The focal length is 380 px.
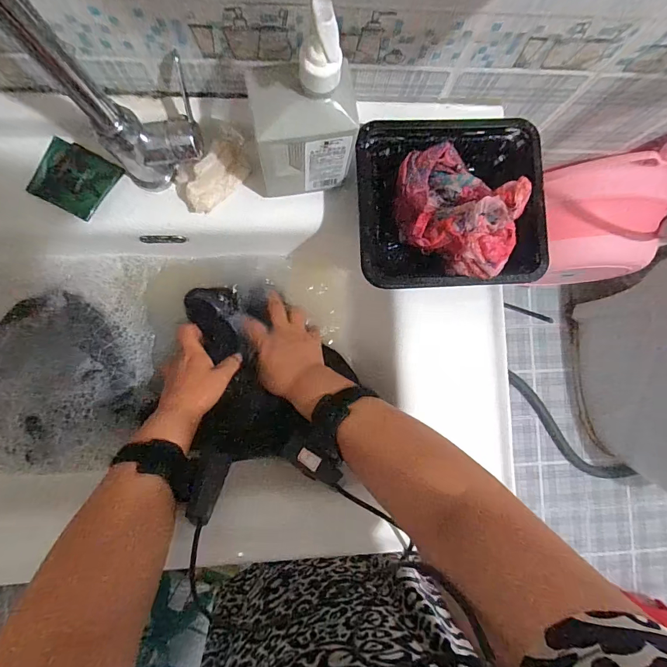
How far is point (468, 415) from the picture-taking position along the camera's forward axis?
474mm

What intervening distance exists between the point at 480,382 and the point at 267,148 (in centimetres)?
34.9

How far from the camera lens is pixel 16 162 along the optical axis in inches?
17.37

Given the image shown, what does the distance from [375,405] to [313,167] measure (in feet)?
0.794

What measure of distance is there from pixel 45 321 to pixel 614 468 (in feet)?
5.041

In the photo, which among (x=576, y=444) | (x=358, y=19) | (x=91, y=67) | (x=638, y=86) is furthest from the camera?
(x=576, y=444)

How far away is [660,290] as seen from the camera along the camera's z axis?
100.4 cm

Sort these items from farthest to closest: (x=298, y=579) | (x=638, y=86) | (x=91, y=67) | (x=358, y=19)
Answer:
(x=298, y=579)
(x=638, y=86)
(x=91, y=67)
(x=358, y=19)

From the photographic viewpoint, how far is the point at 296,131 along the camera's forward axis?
0.318 m

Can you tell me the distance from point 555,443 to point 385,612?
100.8 cm

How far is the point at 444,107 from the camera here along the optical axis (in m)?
0.428

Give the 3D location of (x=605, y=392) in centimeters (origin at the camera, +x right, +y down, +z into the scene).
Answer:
(87.7, 18.9, 123.2)

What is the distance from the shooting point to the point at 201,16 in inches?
12.22

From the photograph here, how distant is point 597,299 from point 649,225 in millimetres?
602

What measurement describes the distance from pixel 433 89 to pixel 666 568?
1.600m

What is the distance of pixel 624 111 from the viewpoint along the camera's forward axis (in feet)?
1.497

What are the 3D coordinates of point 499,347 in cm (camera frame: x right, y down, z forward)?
(19.4, 1.7, 44.8)

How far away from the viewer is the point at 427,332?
0.505 metres

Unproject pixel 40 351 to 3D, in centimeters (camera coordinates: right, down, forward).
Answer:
(-37.1, 2.3, 48.4)

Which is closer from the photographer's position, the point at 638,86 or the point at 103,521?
the point at 103,521

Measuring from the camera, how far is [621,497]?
123.6 cm

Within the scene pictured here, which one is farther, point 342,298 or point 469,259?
point 342,298

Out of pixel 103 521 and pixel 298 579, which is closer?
pixel 103 521
